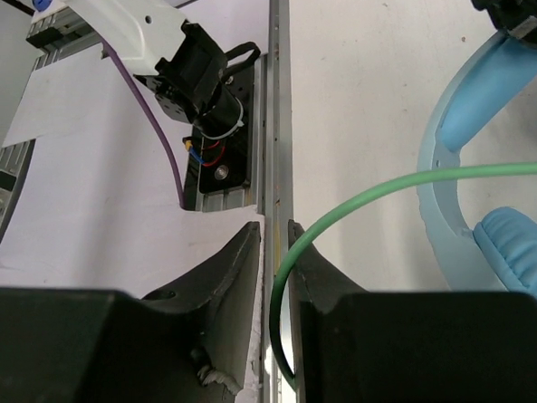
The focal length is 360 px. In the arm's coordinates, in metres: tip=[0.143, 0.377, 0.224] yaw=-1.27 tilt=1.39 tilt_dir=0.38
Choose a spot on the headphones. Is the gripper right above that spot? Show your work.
Headphones: pixel (490, 74)
Going straight down, the gripper lands at: (367, 309)
Error right in the picture ~ 0.104 m
Error up in the picture ~ 0.082 m
Picture right, in the arm's axes = (cos(yaw), sin(yaw)) = (cos(-1.27), sin(-1.27)) = (0.296, -0.955)
Picture up, in the arm's axes = (-sin(yaw), cos(yaw)) = (0.955, 0.296)
Move = error right * picture right + error up * picture up = 0.104 * (0.296, -0.955) + 0.082 * (0.955, 0.296) = (0.109, -0.075) m
Target = tip + move = (0.143, 0.377) + (0.109, -0.075) = (0.252, 0.302) m
Distance to move = sqrt(0.109**2 + (-0.075)**2) = 0.132 m
Lined up (within 0.02 m)? 0.132 >= 0.02, so no
